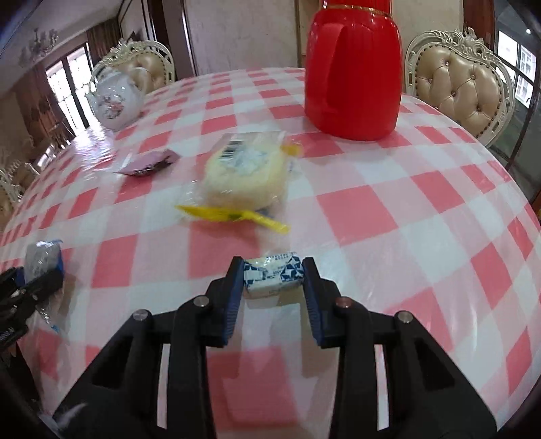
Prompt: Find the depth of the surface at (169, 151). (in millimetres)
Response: 247

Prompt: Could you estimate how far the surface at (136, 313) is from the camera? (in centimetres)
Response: 6.6

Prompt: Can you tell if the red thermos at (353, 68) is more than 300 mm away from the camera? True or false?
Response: False

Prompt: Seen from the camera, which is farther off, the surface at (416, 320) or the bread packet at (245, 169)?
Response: bread packet at (245, 169)

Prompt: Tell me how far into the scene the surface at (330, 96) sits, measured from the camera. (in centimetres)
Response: 19.7

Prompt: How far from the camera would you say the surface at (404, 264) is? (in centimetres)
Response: 12.4

